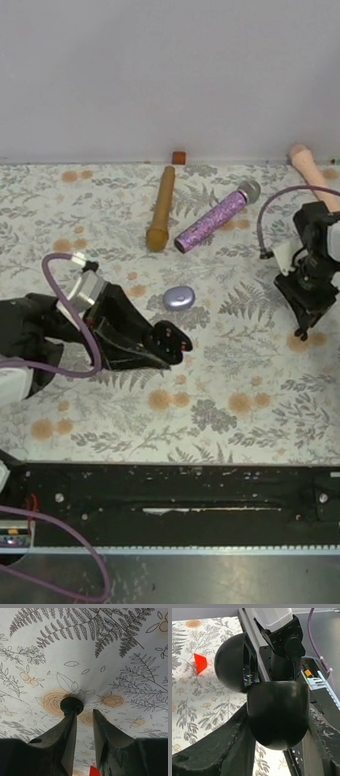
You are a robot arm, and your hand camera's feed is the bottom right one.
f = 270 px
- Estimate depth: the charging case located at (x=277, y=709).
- 3.7 in
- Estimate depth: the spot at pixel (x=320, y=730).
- 3.9 in
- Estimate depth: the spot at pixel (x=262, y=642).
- 26.8 in
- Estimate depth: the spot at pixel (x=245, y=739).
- 4.2 in
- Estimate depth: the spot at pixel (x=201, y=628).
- 28.4 in
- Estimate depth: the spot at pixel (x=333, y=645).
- 26.6 in
